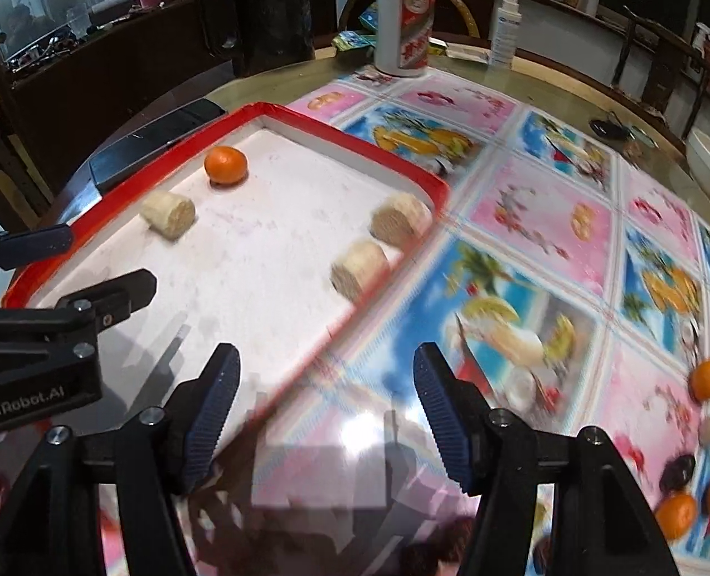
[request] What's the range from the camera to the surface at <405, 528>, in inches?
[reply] 5.4 inches
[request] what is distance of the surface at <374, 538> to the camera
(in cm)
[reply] 13.5 centimeters
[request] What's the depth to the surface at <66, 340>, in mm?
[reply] 83 millimeters
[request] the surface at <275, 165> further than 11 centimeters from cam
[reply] yes
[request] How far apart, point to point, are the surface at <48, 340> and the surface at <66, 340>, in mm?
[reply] 7 millimeters
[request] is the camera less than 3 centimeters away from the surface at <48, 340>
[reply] no
